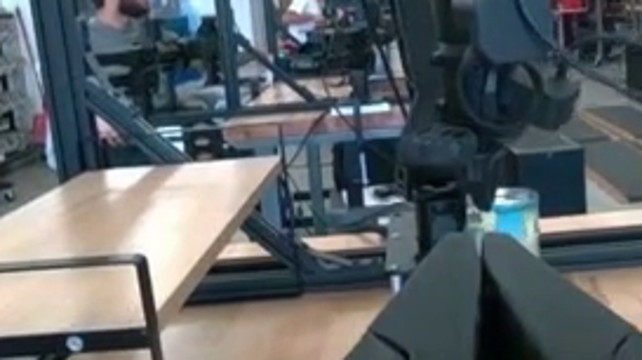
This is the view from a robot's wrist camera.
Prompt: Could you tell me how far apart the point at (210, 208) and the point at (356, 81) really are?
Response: Approx. 1701 mm

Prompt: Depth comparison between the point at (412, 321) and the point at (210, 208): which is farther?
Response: The point at (210, 208)

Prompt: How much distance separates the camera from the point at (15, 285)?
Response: Approx. 452 mm

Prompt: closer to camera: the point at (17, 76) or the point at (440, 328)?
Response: The point at (440, 328)

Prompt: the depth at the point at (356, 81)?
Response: Approx. 2242 mm

